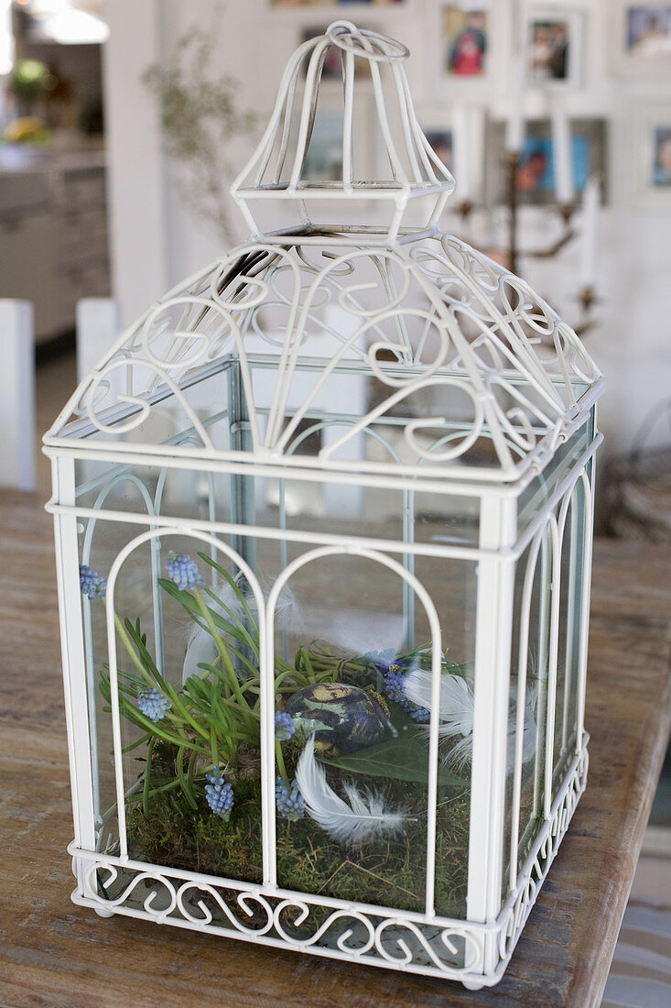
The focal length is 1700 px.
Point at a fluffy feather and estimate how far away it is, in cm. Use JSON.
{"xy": [464, 717], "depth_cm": 86.0}
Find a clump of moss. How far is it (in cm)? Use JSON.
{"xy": [308, 843], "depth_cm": 88.1}
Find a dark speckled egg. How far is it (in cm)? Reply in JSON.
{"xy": [338, 717], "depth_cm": 87.0}
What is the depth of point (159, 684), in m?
0.913
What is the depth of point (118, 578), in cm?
90.4
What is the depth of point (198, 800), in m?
0.904
